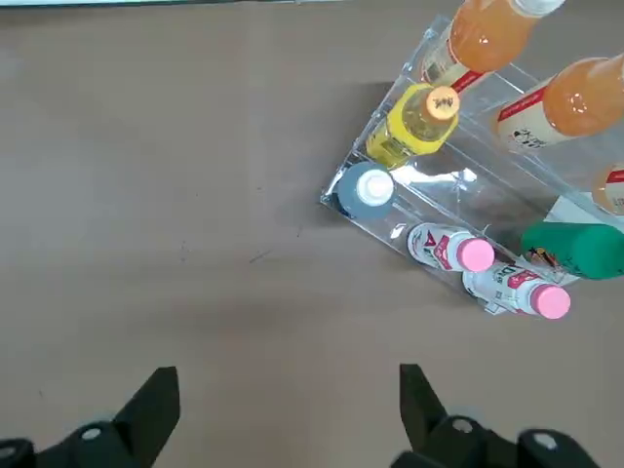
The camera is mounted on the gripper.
Question: An arm moving in from the image's right side grabs the first object it reaches horizontally. Which is it, the cap located at (475,253) or the green bottle located at (588,251)?
Answer: the green bottle

Question: For someone standing opposite the camera and facing it, is the green bottle located at (588,251) to their left or right of the cap located at (475,253)?
Answer: left

